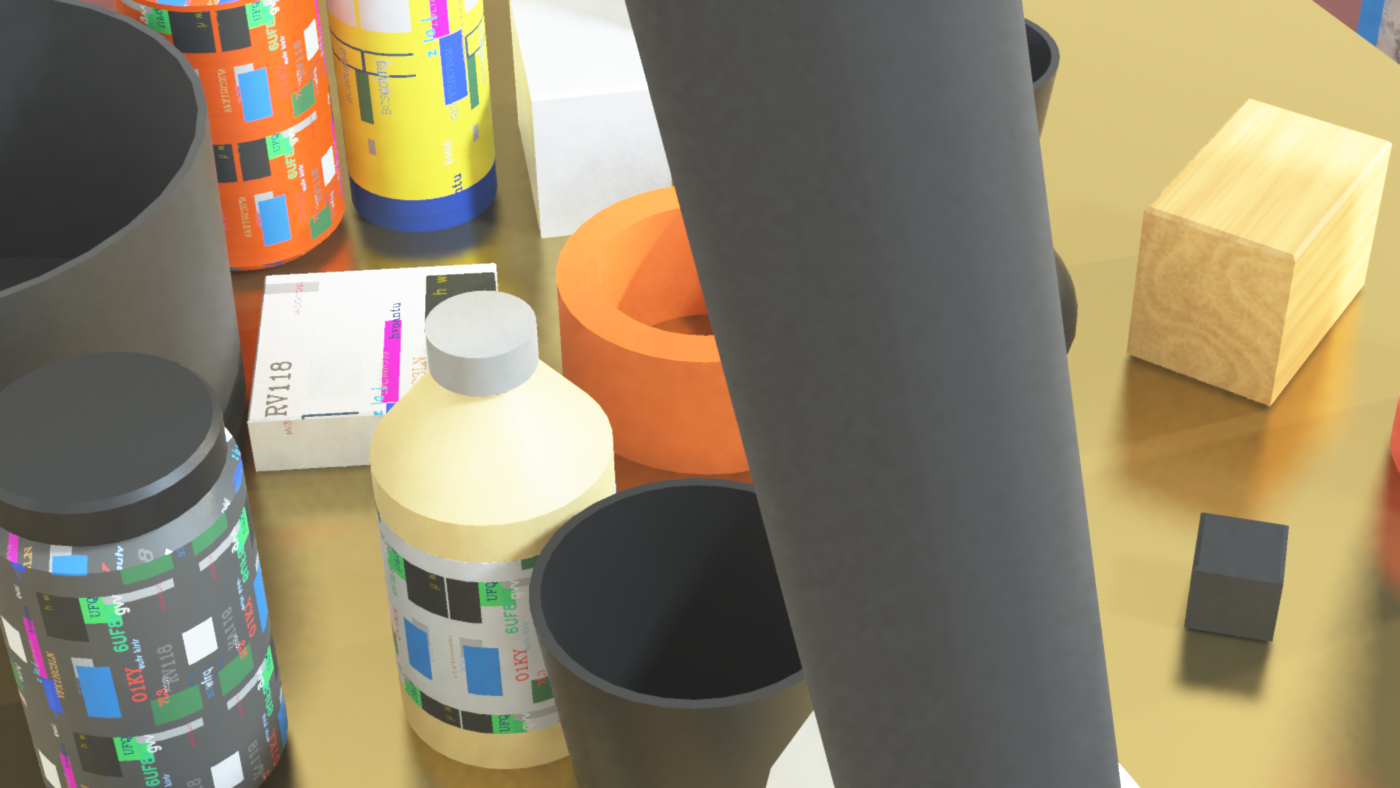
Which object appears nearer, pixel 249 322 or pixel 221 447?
pixel 221 447

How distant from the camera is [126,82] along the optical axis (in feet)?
2.73

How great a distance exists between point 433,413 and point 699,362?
0.15m

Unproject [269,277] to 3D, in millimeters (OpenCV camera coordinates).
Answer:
(-155, -42, 852)

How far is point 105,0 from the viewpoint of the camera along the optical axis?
2.86 metres

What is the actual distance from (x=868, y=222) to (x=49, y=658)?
0.37 metres

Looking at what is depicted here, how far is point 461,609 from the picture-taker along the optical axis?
65.8cm

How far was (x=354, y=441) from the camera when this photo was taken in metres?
0.80

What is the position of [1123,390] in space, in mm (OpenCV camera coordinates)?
(148, -1, 831)

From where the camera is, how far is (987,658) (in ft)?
1.32

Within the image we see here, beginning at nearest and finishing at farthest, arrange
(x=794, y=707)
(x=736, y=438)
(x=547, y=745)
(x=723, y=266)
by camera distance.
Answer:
(x=723, y=266) → (x=794, y=707) → (x=547, y=745) → (x=736, y=438)

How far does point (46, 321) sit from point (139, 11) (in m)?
0.17

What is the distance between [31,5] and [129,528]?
0.962 feet

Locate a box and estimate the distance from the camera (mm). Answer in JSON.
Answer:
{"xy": [342, 358], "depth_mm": 814}

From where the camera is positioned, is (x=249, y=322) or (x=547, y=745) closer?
(x=547, y=745)

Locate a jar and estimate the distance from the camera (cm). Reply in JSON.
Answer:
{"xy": [134, 580], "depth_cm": 61.4}

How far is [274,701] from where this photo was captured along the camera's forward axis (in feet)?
2.24

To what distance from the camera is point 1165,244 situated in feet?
2.65

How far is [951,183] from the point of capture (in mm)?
335
